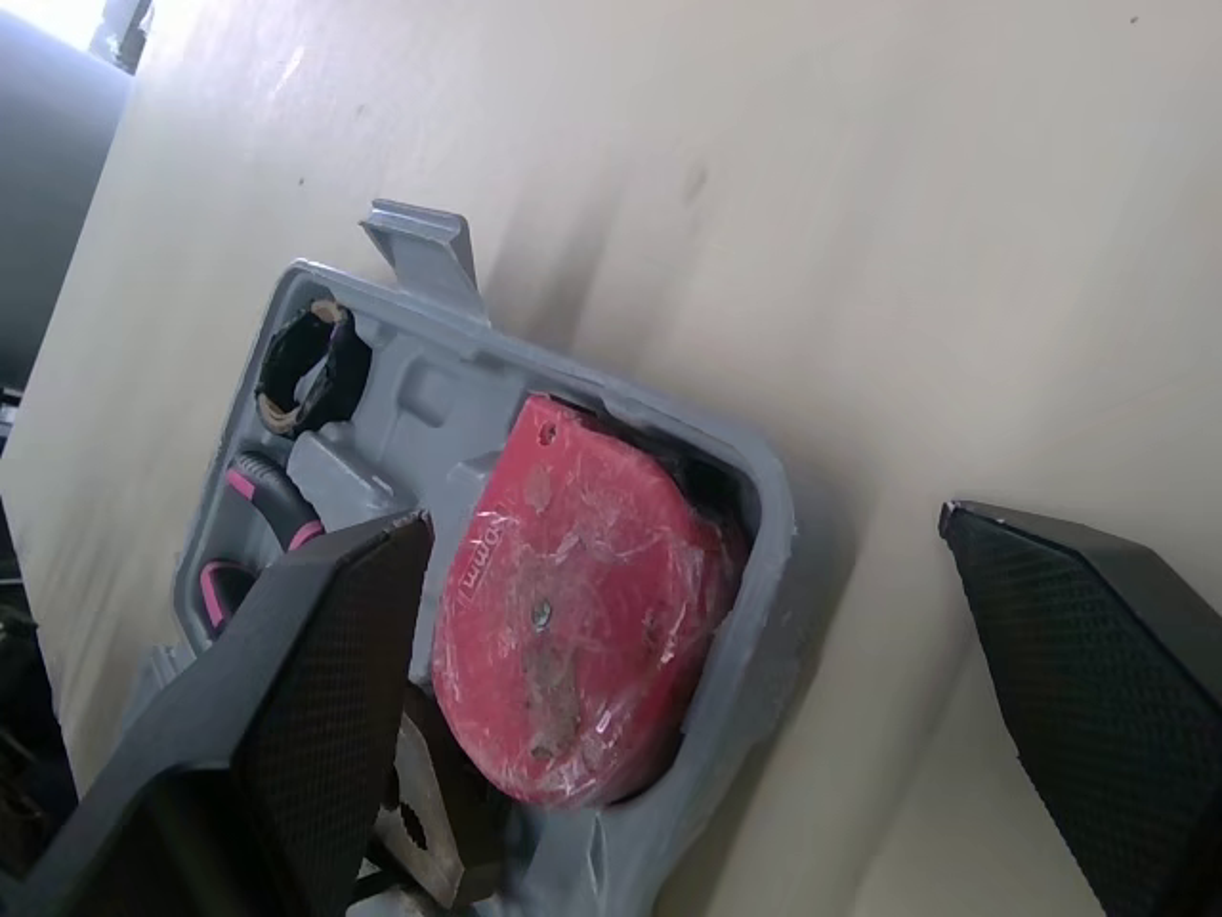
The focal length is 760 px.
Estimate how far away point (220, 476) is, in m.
0.24
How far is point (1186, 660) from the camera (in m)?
0.06
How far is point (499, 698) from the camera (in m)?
0.12
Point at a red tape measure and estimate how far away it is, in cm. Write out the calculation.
Location: (573, 652)
Opposite edges: (507, 793), (644, 451)
Apparent size = √((644 - 507)² + (793 - 451)²) = 368 px
True size ≈ 5.6 cm
Distance from the camera = focal length · true size / apparent size = 760 · 5.6 / 368 = 11.6 cm
